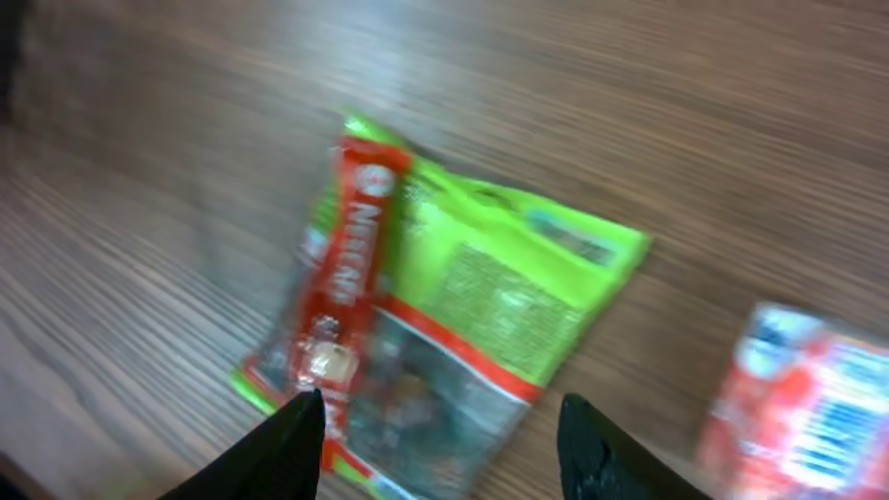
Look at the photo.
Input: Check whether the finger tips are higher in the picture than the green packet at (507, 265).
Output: No.
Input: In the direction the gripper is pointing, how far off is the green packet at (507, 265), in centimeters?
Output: 10.5
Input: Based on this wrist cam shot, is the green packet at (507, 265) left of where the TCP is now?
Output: No.
